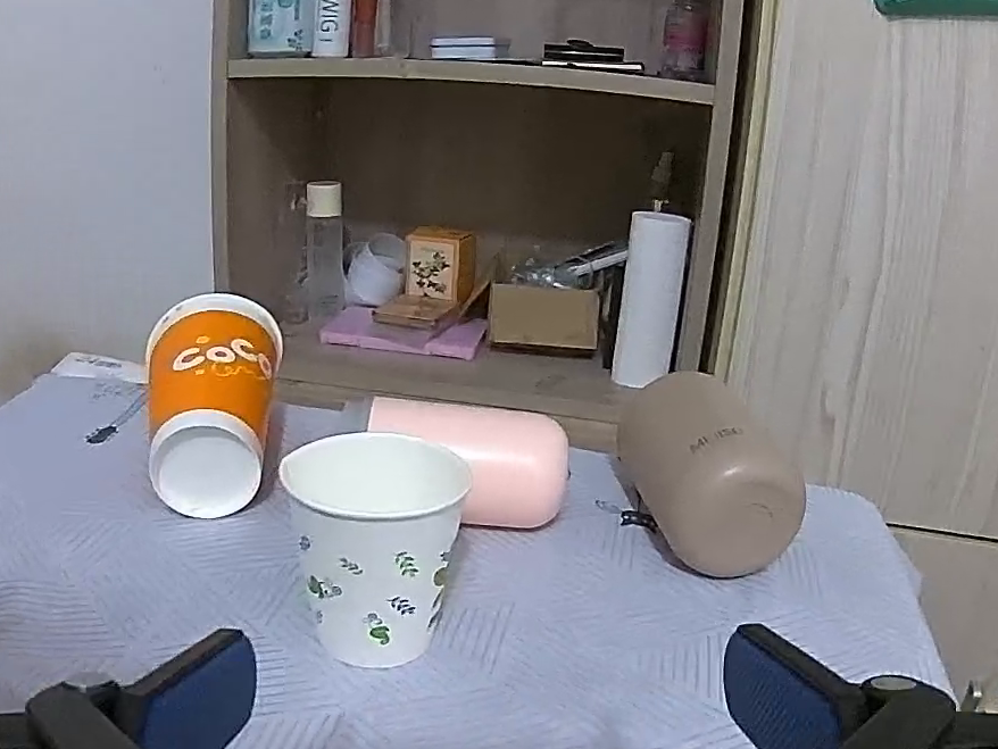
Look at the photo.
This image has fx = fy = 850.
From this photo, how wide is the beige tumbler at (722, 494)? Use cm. 7.1 cm
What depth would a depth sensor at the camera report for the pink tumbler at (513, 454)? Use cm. 42.7 cm
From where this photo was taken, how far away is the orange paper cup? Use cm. 46.9 cm
